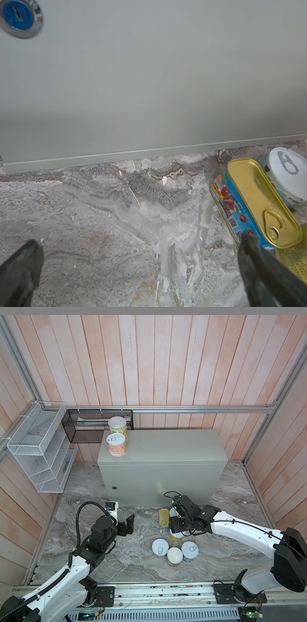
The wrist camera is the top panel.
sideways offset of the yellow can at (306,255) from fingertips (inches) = 7.2 right
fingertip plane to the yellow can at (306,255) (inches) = 2.9
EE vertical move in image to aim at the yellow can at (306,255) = down
